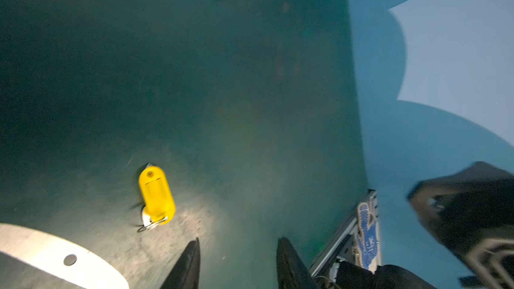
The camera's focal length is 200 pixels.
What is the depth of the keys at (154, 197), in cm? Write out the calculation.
Real size ≈ 2.6 cm
Opposite edges: (142, 197), (172, 197)
Apparent size = 172 - 142 = 30 px
Distance from the camera = focal length * real size / apparent size = 200 * 2.6 / 30 = 17.3 cm
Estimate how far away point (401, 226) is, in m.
0.578
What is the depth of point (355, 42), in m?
0.558
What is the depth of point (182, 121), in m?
0.211
